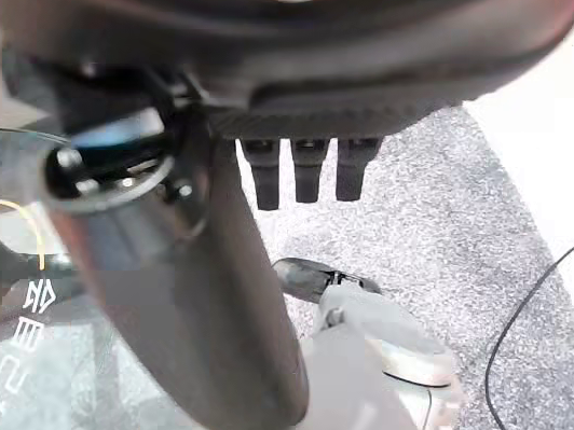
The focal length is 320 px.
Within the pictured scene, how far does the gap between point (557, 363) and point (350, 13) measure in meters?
0.621

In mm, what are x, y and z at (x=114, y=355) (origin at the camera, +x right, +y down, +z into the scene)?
(-136, 110, 248)

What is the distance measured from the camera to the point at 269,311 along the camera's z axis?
0.087 metres

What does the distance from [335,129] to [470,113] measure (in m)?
0.640

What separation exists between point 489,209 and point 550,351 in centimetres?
22.7

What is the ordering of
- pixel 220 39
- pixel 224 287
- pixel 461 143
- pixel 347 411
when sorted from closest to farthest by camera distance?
pixel 220 39 → pixel 224 287 → pixel 347 411 → pixel 461 143

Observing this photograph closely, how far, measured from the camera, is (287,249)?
568mm

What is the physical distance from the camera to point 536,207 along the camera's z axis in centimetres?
54.3

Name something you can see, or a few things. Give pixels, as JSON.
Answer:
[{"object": "glass table", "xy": [95, 413]}]

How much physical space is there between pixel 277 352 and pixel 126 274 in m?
0.051

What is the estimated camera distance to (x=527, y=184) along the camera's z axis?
21.86 inches

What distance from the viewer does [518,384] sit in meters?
0.472

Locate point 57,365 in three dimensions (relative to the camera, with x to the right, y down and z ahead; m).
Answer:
(-0.181, 0.119, 0.246)

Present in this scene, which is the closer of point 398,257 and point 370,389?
point 370,389

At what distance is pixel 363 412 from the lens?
0.136m

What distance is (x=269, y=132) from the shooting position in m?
0.073

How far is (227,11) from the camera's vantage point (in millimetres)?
45

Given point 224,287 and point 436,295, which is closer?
point 224,287
